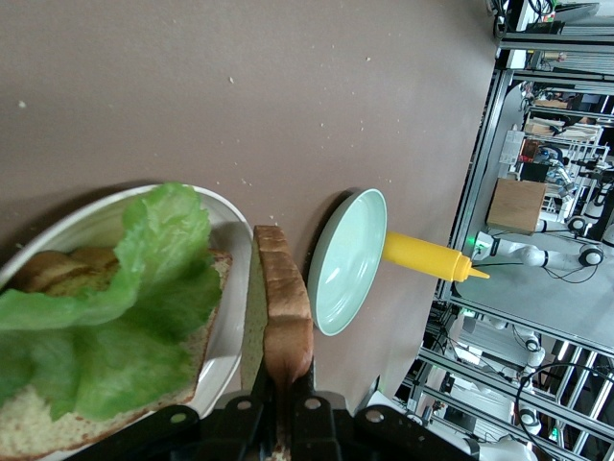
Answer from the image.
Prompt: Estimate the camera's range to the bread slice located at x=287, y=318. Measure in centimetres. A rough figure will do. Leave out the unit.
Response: 15

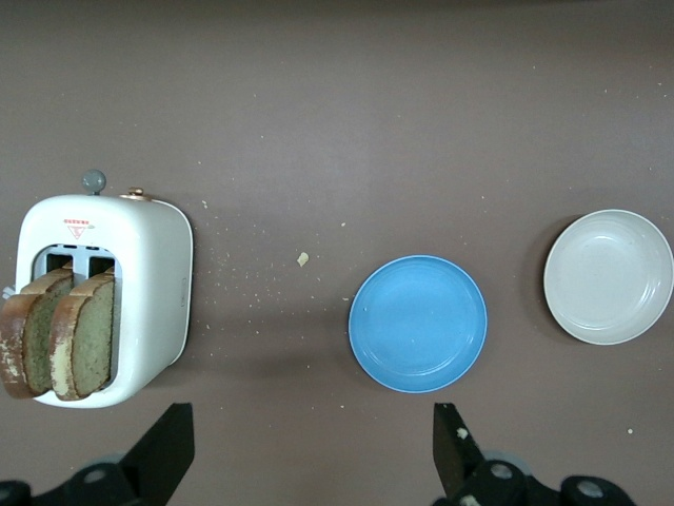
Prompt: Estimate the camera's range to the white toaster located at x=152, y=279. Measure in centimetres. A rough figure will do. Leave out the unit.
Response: 43

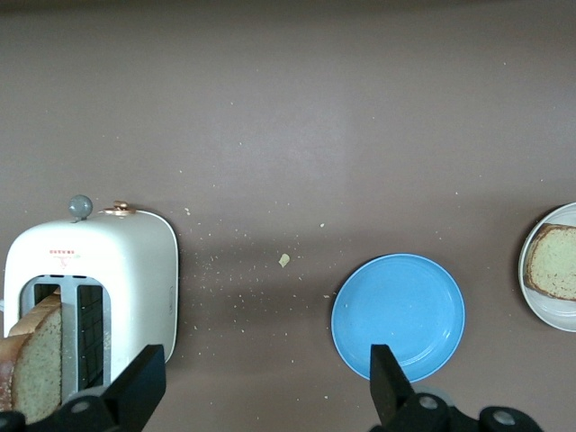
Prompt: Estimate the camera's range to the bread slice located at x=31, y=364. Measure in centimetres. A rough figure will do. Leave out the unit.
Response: 31

